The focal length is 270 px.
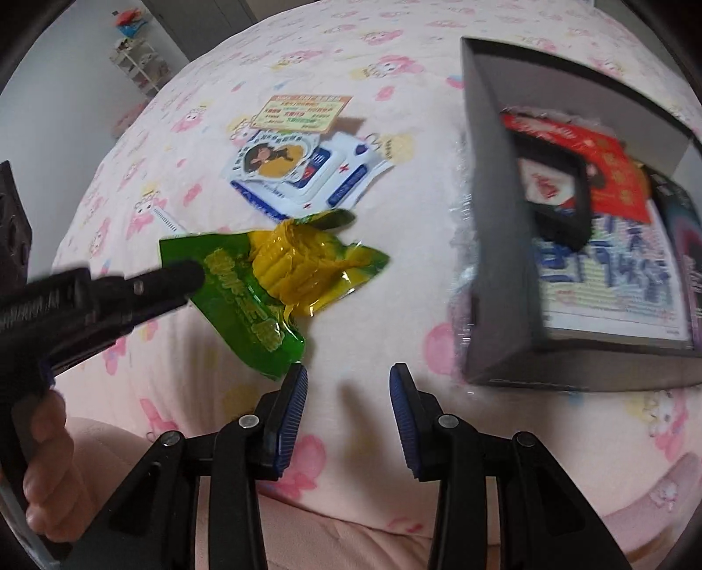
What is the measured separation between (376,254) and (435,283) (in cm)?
4.3

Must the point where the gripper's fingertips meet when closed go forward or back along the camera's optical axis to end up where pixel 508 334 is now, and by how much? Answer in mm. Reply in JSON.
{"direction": "back", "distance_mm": 57}

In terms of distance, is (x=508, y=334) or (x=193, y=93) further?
(x=193, y=93)

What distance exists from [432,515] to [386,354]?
0.114m

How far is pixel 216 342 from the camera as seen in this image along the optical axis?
19.7cm

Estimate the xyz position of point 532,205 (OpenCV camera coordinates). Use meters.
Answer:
(0.100, -0.050, 0.114)

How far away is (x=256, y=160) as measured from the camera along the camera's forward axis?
0.230 m

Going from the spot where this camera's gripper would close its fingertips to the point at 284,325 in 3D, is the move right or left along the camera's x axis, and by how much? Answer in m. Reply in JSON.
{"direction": "left", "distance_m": 0.038}

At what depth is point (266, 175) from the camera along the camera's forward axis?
218 mm

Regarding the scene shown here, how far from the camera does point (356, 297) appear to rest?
0.174 m

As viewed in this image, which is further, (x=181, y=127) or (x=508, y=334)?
(x=181, y=127)

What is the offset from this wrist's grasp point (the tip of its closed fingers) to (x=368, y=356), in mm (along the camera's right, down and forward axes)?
(12, -2, 32)

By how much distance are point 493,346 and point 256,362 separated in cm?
12.0

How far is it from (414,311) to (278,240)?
0.091m

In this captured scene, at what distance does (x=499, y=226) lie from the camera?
0.092m

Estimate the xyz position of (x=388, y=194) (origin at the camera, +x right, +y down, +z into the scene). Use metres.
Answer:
(0.031, -0.079, 0.191)

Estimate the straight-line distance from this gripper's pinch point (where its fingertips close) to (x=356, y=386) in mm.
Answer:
33

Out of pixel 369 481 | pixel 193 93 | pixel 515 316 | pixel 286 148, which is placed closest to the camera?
pixel 515 316

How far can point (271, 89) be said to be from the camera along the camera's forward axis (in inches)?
12.06

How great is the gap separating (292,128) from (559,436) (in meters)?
0.340

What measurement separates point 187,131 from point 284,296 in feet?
1.390

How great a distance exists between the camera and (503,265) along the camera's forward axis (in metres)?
0.084

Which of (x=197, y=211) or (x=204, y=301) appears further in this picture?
(x=197, y=211)

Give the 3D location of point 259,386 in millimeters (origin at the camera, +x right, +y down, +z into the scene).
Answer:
(-61, 61, 176)

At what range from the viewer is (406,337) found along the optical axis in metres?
0.159

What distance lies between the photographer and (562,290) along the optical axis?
11.3 cm

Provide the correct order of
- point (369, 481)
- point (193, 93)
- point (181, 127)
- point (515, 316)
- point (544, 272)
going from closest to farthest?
1. point (515, 316)
2. point (544, 272)
3. point (369, 481)
4. point (181, 127)
5. point (193, 93)
